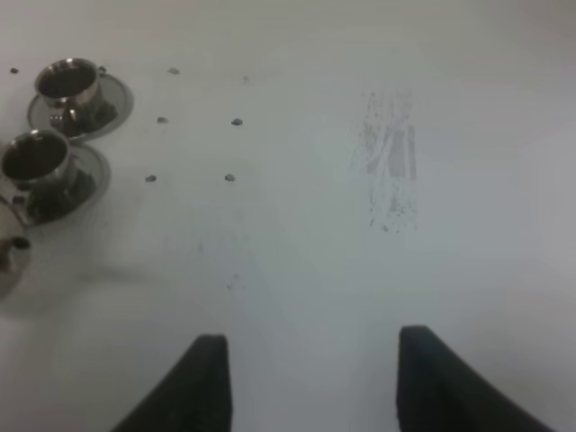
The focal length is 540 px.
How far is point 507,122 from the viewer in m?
0.491

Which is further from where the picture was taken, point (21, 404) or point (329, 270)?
point (329, 270)

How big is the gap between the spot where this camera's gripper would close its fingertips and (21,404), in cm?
5.7

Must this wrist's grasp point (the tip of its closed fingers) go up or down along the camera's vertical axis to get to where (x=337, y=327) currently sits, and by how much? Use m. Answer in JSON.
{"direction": "down", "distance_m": 0.044}

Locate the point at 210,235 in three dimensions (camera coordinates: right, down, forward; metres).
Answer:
(-0.060, 0.013, 0.431)

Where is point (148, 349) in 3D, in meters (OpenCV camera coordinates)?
(-0.095, 0.089, 0.375)

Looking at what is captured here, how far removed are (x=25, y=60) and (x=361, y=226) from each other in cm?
40.7

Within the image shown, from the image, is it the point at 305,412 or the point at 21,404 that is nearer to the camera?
the point at 21,404

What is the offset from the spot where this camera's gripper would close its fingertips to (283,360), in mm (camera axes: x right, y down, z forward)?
(-6, 64, 246)

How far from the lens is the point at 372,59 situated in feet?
1.820

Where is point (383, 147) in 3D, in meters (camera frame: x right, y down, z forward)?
(0.086, -0.064, 0.480)

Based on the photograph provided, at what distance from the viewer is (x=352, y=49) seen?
566 mm

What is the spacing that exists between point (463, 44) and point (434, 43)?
0.030m

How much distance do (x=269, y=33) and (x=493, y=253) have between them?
0.338 m

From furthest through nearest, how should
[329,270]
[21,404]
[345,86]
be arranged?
[345,86]
[329,270]
[21,404]

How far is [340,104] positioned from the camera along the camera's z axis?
1.694ft

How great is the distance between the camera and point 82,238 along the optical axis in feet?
1.432

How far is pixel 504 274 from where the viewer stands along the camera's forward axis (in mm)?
399

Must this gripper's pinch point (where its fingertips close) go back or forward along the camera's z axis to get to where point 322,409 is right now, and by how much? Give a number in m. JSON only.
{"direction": "forward", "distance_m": 0.225}

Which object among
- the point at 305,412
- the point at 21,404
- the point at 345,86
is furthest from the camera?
the point at 345,86

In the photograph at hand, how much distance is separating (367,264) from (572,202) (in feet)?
0.574

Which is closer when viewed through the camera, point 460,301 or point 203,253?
point 460,301

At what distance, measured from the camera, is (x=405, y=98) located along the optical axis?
51.7cm

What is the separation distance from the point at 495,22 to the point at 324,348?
41.4 centimetres

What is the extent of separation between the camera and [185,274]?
410mm

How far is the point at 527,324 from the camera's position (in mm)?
374

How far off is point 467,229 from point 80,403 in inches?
14.57
